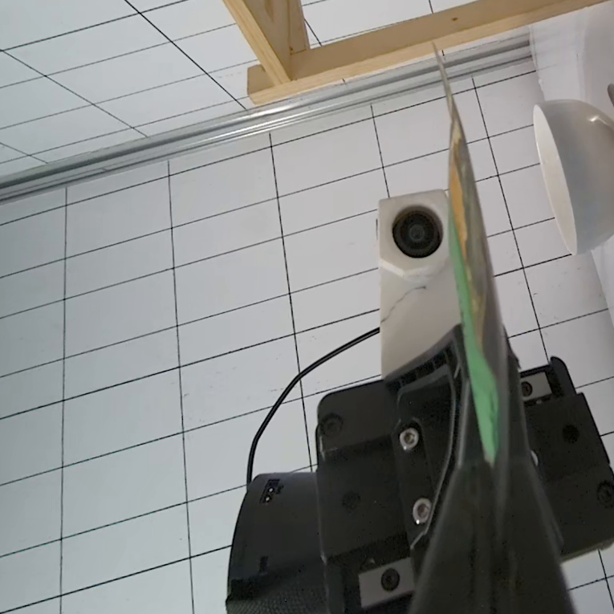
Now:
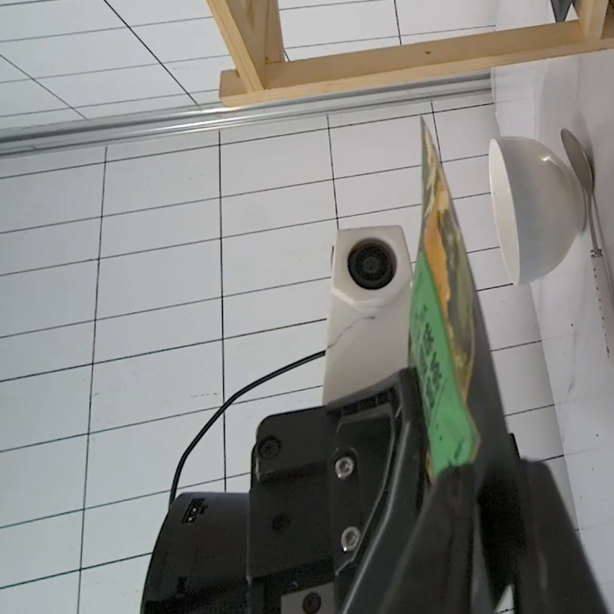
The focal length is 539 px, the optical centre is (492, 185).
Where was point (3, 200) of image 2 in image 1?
[84, 221]
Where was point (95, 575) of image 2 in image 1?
[203, 562]
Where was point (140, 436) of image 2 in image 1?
[229, 431]
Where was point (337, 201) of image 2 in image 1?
[389, 189]
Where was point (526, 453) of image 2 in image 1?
[602, 422]
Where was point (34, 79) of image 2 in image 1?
[95, 104]
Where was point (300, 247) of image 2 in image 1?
[357, 238]
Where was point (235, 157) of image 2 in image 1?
[287, 157]
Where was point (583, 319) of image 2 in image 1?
out of view
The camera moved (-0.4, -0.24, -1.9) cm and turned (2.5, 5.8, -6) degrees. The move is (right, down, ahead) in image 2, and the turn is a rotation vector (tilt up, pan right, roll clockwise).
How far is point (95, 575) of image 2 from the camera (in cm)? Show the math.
Same point in image 1: (203, 562)
Lens distortion: small, but non-square pixels can throw off triangulation
Depth ~ 64.3 cm
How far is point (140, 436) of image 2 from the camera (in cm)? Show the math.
Same point in image 1: (229, 431)
Lens distortion: small, but non-square pixels can throw off triangulation
Depth ~ 69.4 cm
